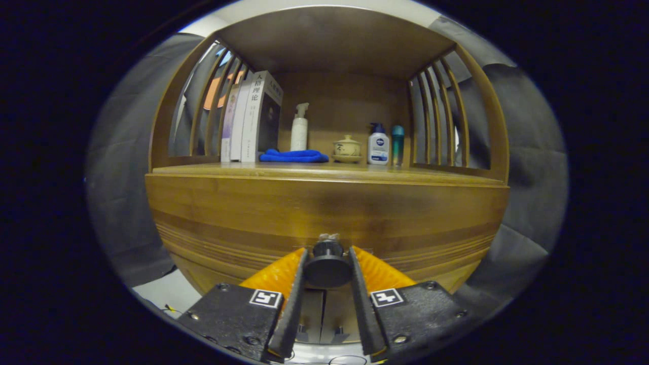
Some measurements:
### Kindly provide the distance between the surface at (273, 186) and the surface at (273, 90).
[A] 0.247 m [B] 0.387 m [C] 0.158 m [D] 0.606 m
B

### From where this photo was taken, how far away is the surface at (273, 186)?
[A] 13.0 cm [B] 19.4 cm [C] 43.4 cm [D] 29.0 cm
A

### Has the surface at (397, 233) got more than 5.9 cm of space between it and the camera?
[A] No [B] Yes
B

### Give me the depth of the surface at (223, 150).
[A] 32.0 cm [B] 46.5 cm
A

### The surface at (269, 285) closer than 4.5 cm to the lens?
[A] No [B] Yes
A

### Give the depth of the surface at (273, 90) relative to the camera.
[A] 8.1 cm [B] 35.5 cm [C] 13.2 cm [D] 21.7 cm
B

